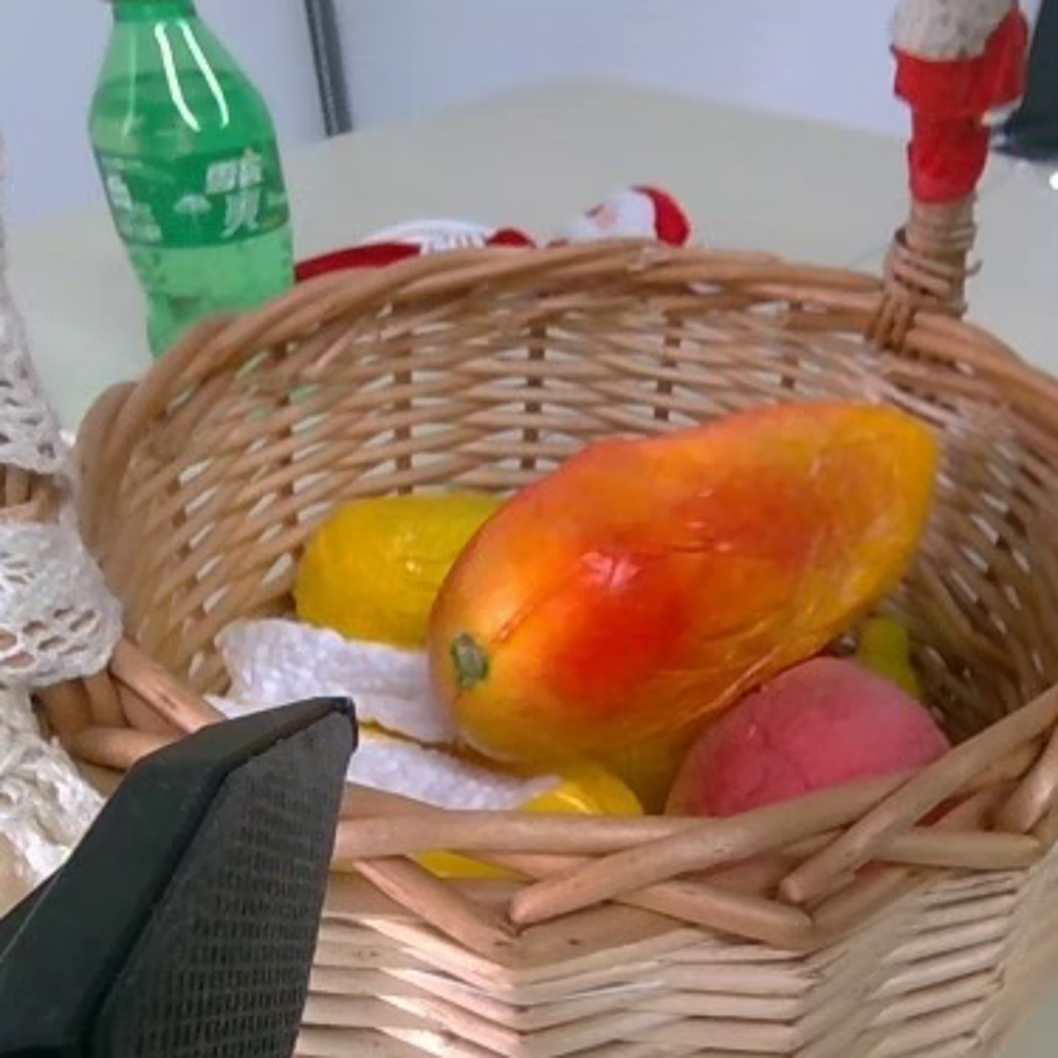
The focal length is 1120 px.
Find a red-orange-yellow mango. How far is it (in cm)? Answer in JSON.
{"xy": [681, 571], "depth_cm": 19.3}
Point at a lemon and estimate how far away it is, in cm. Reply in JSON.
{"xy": [385, 557], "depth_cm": 26.5}
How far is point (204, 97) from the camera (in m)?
0.366
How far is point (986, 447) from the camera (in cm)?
24.2
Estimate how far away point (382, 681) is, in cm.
20.5
